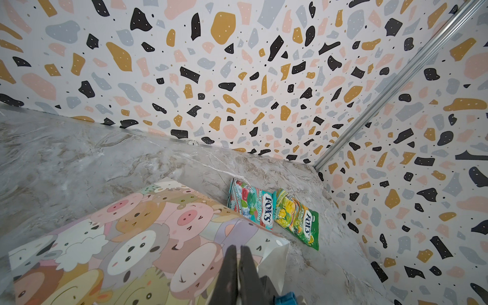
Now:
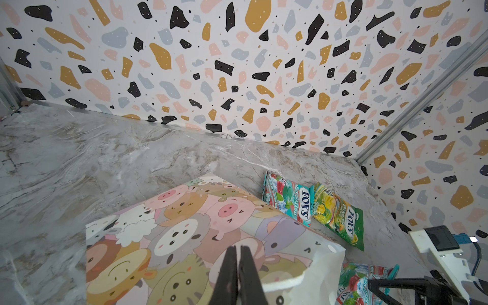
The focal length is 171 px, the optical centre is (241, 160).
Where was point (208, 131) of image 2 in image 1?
[173, 137]
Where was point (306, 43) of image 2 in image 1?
[269, 59]
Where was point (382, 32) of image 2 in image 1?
[331, 58]
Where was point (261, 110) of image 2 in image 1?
[228, 119]
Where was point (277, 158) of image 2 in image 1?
[243, 165]
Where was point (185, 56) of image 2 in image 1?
[148, 59]
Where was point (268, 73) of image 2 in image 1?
[234, 84]
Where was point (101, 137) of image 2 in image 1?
[41, 141]
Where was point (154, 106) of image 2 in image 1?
[111, 108]
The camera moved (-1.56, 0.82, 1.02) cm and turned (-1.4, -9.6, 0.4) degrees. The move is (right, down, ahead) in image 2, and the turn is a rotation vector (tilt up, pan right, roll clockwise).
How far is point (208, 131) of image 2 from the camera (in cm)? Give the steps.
Same point in image 1: (173, 137)
Lens distortion: small
With the camera's turn undone = (173, 137) rotated by (1.4, 9.6, -0.4) degrees = (204, 134)
Shift in x = 204 - 208 = -4 px, too small to triangulate
Depth by eye ≈ 60.5 cm
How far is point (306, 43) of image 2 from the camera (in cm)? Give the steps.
Same point in image 1: (269, 59)
Lens distortion: small, but non-square pixels can throw off triangulation
Depth by eye ≈ 44.5 cm
